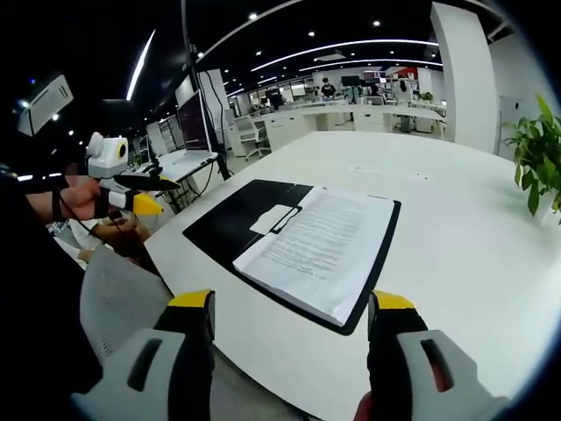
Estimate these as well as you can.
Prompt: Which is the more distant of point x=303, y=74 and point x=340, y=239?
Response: Point x=303, y=74.

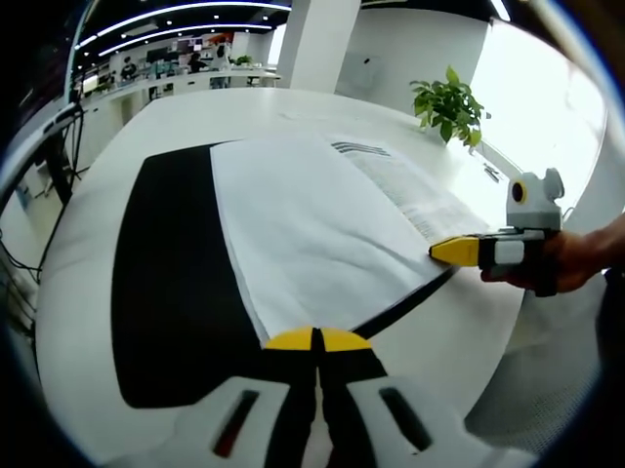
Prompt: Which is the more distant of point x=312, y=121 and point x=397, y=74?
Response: Point x=397, y=74.

